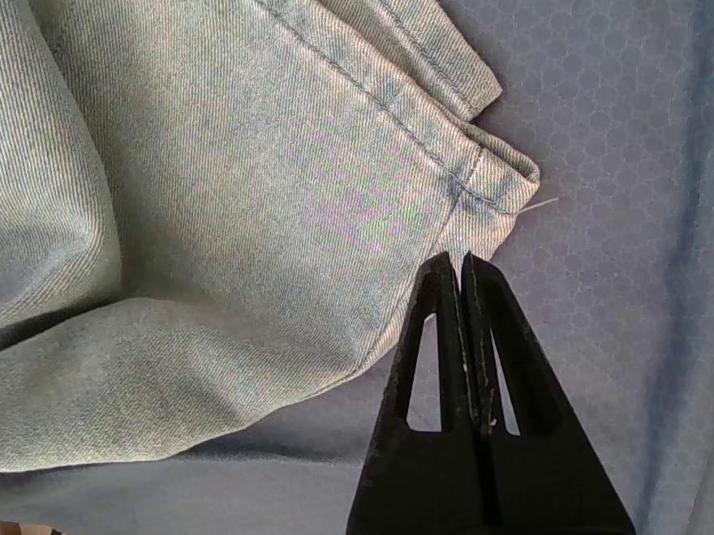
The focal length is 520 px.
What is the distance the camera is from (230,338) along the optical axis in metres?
0.211

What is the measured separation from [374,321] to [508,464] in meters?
0.133

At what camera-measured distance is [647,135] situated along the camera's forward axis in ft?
0.521

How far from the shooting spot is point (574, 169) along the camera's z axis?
16.9cm

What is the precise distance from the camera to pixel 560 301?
185 mm

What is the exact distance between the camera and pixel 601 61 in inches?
6.14

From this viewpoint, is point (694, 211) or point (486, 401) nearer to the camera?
point (486, 401)

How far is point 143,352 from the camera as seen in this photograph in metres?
0.209

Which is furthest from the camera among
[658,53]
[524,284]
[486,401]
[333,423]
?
[333,423]

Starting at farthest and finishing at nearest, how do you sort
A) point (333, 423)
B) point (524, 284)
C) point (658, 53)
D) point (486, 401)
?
point (333, 423)
point (524, 284)
point (658, 53)
point (486, 401)

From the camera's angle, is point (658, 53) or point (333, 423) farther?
point (333, 423)

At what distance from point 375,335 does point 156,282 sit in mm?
102

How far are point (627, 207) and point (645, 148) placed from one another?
0.020 metres

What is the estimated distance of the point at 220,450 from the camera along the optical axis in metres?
0.258

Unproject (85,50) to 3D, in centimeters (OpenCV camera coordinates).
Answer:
(-10.6, -8.6, 21.8)

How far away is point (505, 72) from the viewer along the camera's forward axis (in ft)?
0.542

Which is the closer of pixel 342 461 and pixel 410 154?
pixel 410 154

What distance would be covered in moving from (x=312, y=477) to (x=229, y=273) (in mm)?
104

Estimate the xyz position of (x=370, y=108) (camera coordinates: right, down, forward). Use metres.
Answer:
(0.005, -0.054, 0.178)

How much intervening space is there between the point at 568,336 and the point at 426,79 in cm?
10.5

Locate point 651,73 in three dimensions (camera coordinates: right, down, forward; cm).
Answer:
(9.1, -6.0, 15.3)

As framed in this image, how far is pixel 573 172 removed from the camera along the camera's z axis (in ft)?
0.557

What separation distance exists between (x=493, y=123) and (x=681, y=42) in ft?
0.198
